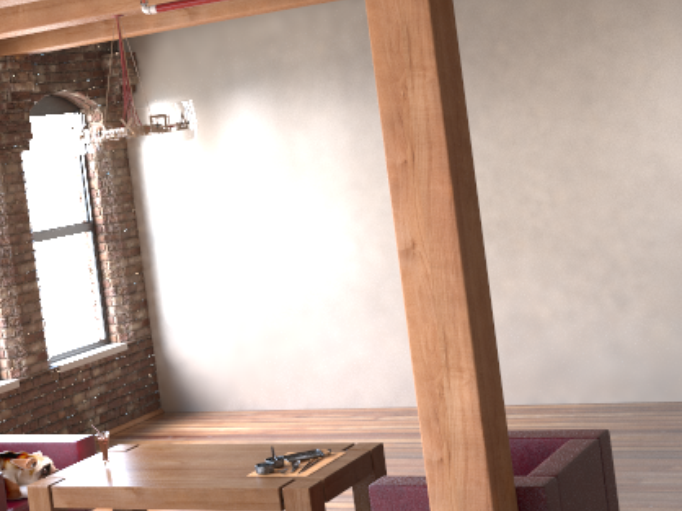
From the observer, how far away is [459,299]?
6.20 metres

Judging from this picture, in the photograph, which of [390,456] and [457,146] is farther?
[390,456]

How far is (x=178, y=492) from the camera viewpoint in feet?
24.6

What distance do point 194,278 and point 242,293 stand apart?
468 millimetres

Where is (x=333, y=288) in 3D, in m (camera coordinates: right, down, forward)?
(-0.06, 0.26, 11.72)

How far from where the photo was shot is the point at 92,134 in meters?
8.40

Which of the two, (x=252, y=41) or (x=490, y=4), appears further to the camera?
(x=252, y=41)

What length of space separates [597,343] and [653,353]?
406 mm

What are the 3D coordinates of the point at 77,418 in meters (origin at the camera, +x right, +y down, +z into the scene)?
(-2.10, 1.30, 11.52)

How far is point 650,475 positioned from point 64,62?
573cm

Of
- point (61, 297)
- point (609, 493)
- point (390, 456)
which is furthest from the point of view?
point (61, 297)

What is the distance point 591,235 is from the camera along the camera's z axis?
35.3ft

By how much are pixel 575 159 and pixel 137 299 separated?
13.1 ft

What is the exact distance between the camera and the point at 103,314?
12.2 meters

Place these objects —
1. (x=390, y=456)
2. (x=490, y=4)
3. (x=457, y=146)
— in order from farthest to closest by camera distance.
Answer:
(x=490, y=4) > (x=390, y=456) > (x=457, y=146)

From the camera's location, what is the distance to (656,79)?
1038cm

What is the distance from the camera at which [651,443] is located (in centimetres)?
954

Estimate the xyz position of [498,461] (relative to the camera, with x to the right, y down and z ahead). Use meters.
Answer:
(0.67, 0.88, 6.37)

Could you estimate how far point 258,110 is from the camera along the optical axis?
11.8 m

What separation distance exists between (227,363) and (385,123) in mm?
6309

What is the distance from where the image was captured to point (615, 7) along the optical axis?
10432mm

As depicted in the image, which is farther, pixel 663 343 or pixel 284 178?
pixel 284 178

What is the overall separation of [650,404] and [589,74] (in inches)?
95.2
